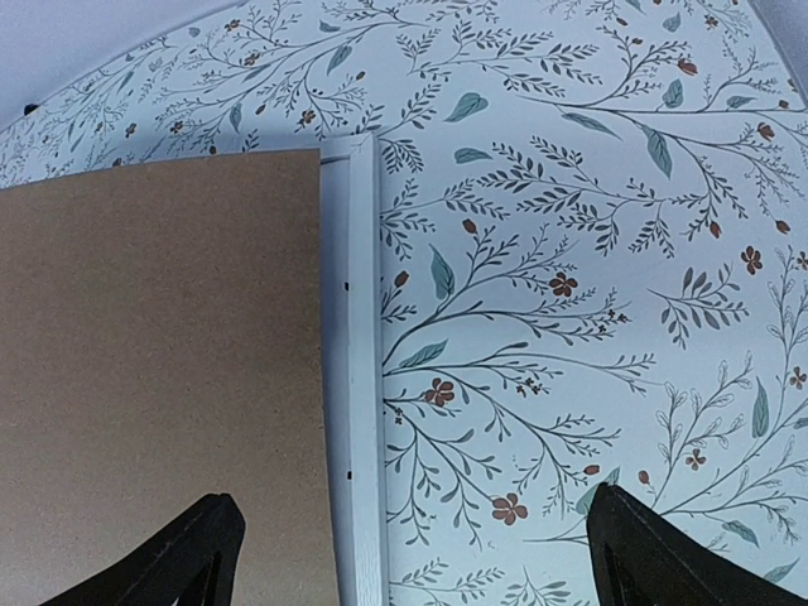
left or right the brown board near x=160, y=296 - Left
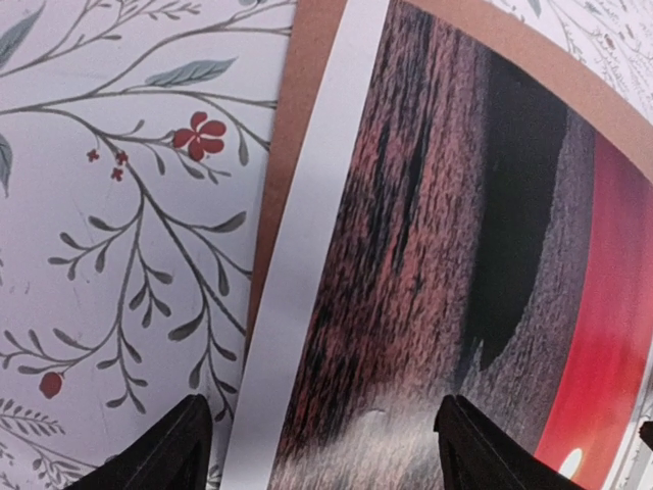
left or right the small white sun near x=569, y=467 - Right
